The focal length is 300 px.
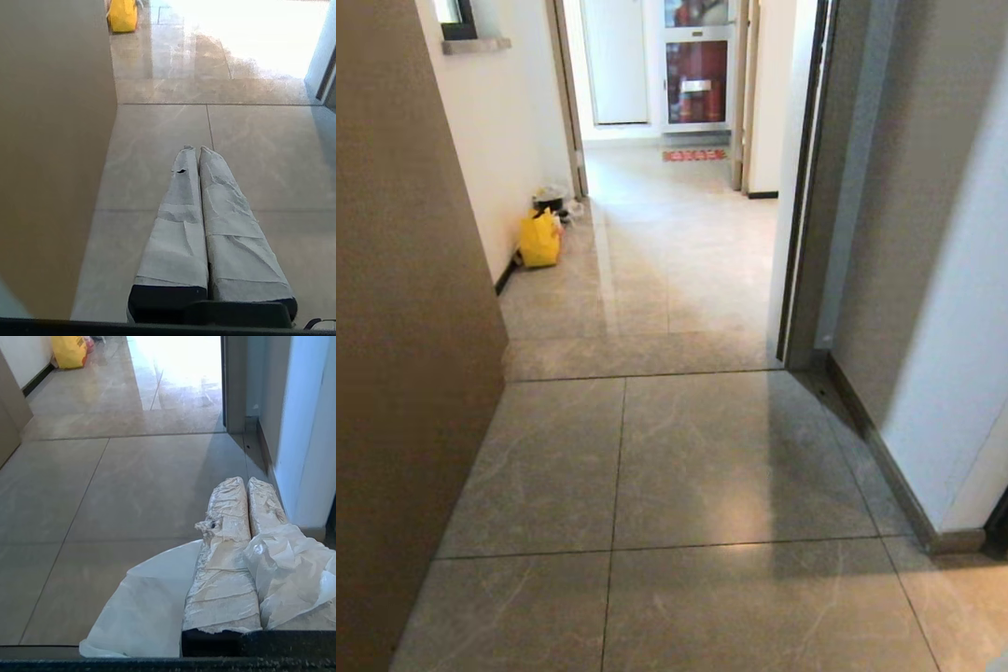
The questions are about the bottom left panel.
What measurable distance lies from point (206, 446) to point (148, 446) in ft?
0.84

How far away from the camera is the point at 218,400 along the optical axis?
162.6cm

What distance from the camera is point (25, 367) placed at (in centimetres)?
195.6

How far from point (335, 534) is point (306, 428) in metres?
0.35

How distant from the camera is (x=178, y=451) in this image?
1.32 m

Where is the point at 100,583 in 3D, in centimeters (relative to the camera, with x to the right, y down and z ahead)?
(-18.6, 22.3, 89.4)

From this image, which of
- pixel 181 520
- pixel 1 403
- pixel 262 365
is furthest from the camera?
pixel 1 403

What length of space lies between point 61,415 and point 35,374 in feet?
1.86

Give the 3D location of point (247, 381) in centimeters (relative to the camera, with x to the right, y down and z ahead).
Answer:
(32.4, -50.6, 121.2)

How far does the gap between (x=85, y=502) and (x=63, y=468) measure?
0.26m

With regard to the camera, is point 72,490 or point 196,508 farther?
point 72,490

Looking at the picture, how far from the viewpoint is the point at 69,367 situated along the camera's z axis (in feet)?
7.16

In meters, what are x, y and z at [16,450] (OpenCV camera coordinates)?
(-0.669, -0.240, 1.481)

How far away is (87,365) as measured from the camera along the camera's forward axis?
2.22 meters

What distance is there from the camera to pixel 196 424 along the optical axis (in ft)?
4.81

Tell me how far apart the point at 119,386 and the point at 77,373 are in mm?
410

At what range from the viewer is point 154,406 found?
164.8 cm

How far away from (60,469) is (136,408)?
1.839 ft

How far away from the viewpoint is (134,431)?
148.8cm

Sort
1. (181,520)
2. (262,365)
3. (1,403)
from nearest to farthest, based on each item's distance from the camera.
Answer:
1. (181,520)
2. (262,365)
3. (1,403)

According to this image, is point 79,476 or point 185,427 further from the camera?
point 185,427

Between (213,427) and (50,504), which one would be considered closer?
(50,504)

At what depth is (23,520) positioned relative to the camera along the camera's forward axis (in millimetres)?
1134
